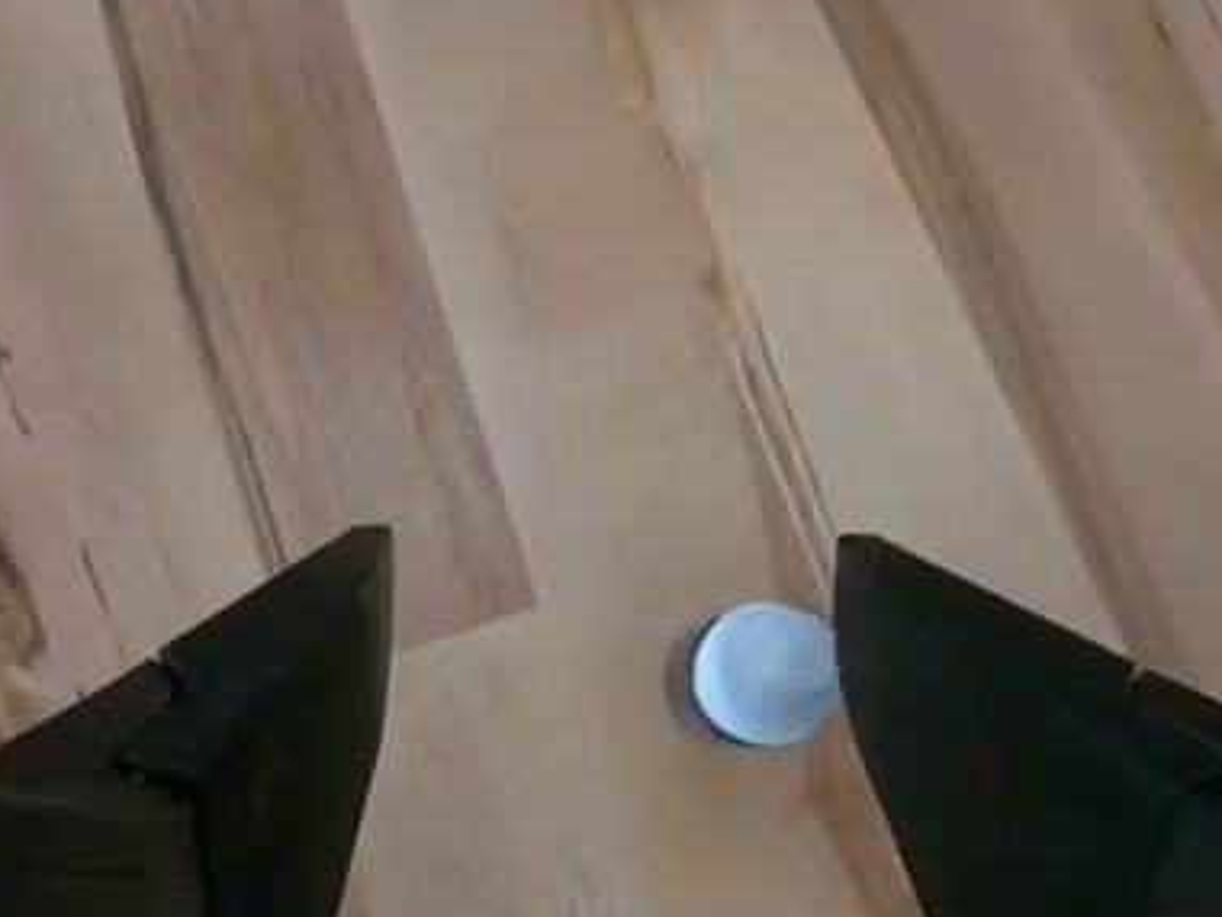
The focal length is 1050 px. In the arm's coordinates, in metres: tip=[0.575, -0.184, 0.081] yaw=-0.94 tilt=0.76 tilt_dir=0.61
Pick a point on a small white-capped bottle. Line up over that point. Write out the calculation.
Small white-capped bottle: at (766, 677)
Where the gripper would land: (599, 675)
Offset right in the image ≈ 0.018 m
Offset up in the image ≈ -0.006 m
Image right, in the arm's axes = (cos(yaw), sin(yaw)) = (cos(-0.94), sin(-0.94)) = (0.590, -0.808)
Image up, in the arm's axes = (-sin(yaw), cos(yaw)) = (0.808, 0.590)
Move = offset right × image right + offset up × image up = 0.018 × (0.590, -0.808) + (-0.006) × (0.808, 0.590) = (0.006, -0.018) m
Goal = tip + move = (0.575, -0.184) + (0.006, -0.018) = (0.581, -0.202) m
Length of the move = √(0.006² + (-0.018)²) = 0.019 m
Already lined up (within 0.02 m)? 0.019 < 0.02, so yes
